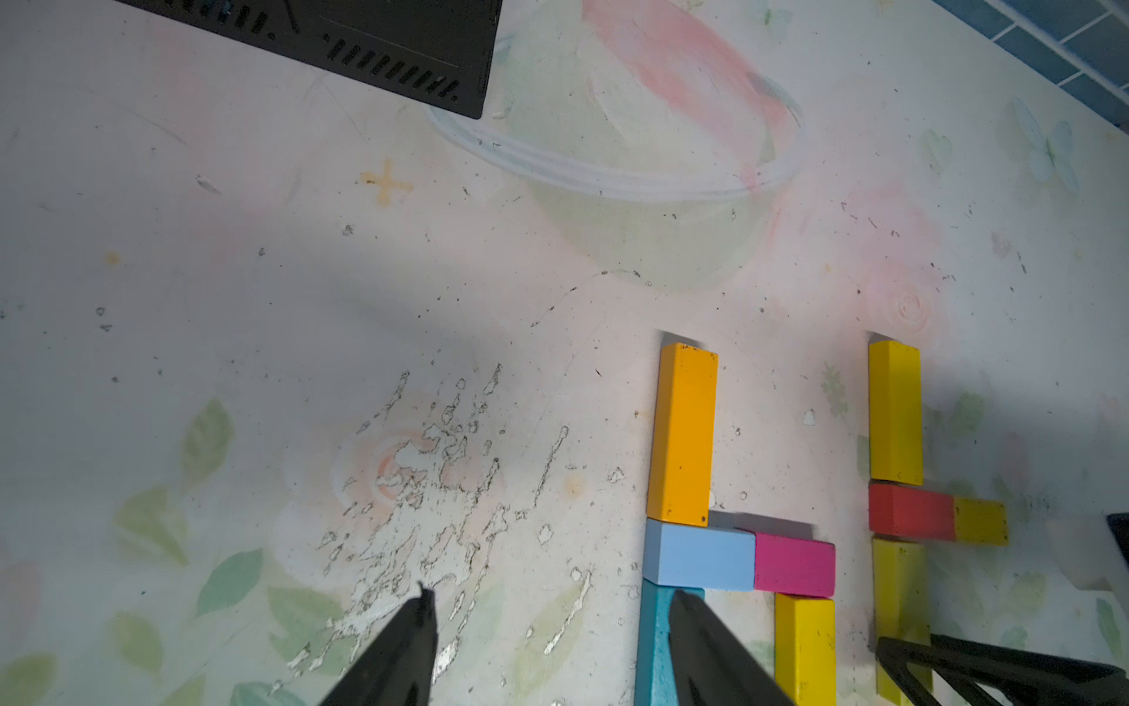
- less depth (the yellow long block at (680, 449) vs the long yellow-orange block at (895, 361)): The yellow long block.
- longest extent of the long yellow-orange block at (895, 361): 0.09 metres.
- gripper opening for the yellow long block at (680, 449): 0.03 metres.
